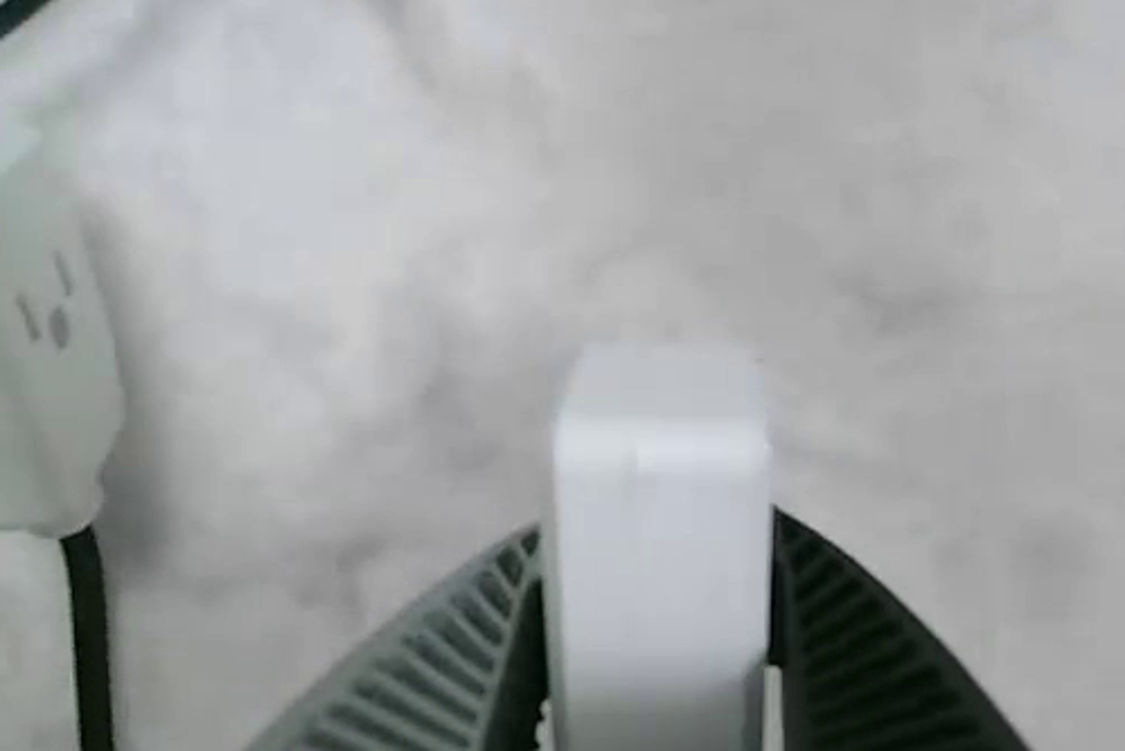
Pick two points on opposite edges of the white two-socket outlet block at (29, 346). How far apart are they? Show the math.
Actual span ≈ 5.2 cm
Edges: (29, 134), (29, 528)
Apparent span = 528 - 134 = 394 px
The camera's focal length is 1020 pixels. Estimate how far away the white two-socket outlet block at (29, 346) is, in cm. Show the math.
Depth = focal length * actual span / apparent span = 1020 * 5.2 / 394 = 13.5 cm
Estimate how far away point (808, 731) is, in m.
0.09
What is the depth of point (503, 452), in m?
0.15
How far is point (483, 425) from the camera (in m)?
0.15
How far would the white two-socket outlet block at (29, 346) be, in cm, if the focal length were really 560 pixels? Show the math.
Depth = focal length * actual span / apparent span = 560 * 5.2 / 394 = 7.4 cm
